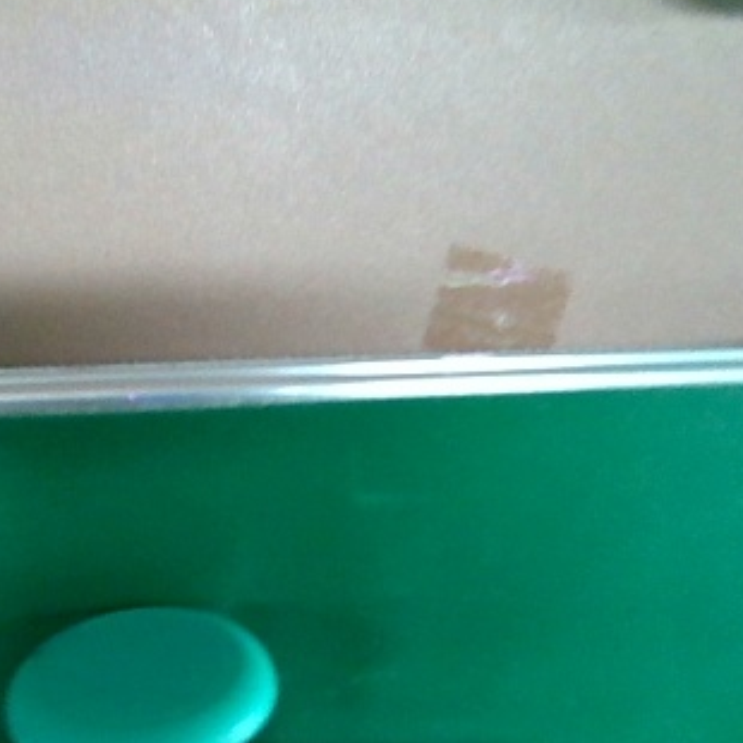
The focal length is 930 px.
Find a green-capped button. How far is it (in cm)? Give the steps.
Position in the image: (130, 701)
Edges: (8, 698), (274, 698)
Span in the image = 274 - 8 = 266 px
Physical span ≈ 4.1 cm
Depth = focal length * physical span / span in the image = 930 * 4.1 / 266 = 14.3 cm
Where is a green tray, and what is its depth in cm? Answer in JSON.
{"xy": [657, 641], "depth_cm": 16.0}
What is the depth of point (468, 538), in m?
0.15
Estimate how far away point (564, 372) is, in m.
0.14
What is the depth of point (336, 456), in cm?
14.7
